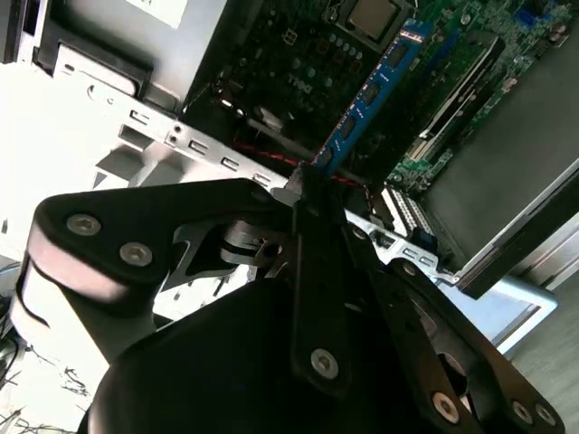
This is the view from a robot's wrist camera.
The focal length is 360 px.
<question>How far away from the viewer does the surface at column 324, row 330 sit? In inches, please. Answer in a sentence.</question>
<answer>The distance from the camera to the surface at column 324, row 330 comes out to 2.9 in.</answer>
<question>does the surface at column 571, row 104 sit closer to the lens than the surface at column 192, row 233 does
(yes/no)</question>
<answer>No.</answer>
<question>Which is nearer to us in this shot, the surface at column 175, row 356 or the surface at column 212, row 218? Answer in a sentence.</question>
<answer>Comparing the surface at column 175, row 356 and the surface at column 212, row 218, the smaller distance from the camera belongs to the surface at column 175, row 356.</answer>
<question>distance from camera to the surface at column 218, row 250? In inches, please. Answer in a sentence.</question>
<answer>The surface at column 218, row 250 sits 4.4 in from the camera.</answer>
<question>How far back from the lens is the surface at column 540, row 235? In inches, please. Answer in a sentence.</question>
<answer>The surface at column 540, row 235 has a depth from the camera of 9.8 in.</answer>
